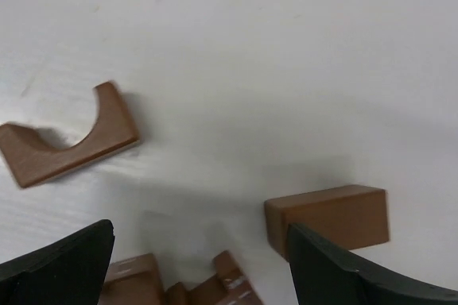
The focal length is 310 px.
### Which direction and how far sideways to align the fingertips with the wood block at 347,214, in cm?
7.8 centimeters right

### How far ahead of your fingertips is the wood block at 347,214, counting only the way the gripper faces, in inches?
~0.5 inches

